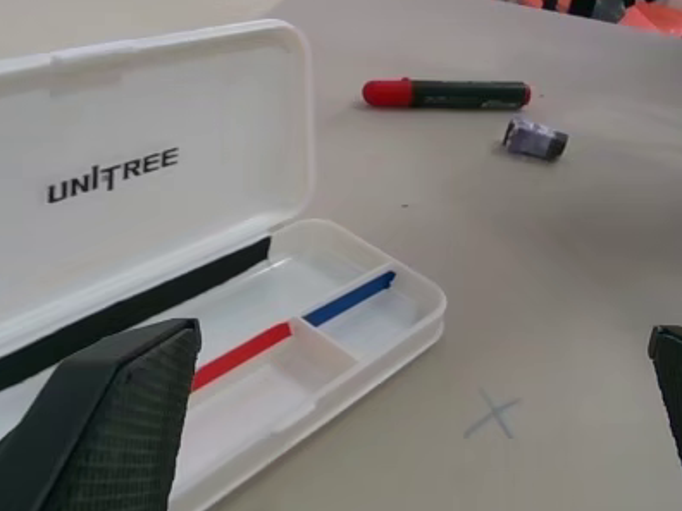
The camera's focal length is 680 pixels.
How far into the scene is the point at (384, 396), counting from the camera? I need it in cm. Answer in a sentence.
From where the picture was taken, the point at (384, 396) is about 25.0 centimetres away.
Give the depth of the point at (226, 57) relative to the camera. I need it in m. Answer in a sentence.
The point at (226, 57) lies at roughly 0.267 metres from the camera.
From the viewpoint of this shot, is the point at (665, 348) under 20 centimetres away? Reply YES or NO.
YES.
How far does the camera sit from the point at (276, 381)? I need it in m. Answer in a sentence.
Seen from the camera, the point at (276, 381) lies at a depth of 0.251 metres.
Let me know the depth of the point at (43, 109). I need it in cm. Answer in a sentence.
The distance between the lens and the point at (43, 109) is 22.4 centimetres.
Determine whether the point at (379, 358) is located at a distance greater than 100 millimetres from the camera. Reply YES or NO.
YES.
